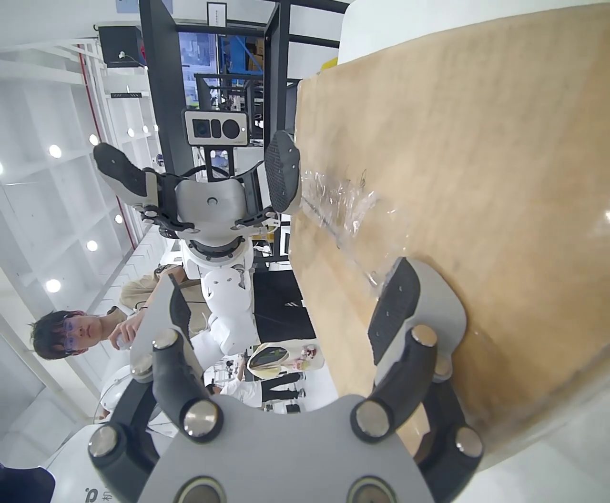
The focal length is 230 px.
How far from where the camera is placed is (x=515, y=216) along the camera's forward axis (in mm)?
71

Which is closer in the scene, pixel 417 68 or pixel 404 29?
pixel 417 68

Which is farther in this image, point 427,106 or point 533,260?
point 427,106

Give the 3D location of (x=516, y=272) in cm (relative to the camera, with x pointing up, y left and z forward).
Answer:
(-0.7, -7.0, 7.0)

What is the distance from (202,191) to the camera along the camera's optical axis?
0.659 feet

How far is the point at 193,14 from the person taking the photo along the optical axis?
8.633 feet

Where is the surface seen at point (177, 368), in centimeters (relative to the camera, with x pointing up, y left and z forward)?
(-3.5, 3.7, 6.8)

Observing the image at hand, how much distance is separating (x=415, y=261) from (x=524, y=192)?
0.04 meters

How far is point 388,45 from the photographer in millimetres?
334

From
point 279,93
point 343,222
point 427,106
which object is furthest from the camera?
point 279,93

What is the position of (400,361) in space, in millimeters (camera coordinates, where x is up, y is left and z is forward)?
(-34, -31, 69)

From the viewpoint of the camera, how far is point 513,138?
0.07 m

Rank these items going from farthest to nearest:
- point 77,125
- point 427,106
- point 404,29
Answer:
1. point 77,125
2. point 404,29
3. point 427,106

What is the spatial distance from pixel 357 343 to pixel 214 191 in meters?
0.17

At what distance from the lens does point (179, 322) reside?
9.0cm

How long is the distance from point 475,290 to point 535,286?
0.02m

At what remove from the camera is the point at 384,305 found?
9.7 centimetres

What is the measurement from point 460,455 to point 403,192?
104 mm

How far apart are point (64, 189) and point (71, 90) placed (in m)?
1.67

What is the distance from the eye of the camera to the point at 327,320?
0.21 m

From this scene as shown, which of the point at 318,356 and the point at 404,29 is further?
the point at 318,356

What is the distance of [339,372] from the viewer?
18.8 cm

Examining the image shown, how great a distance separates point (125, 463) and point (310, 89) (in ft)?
0.94
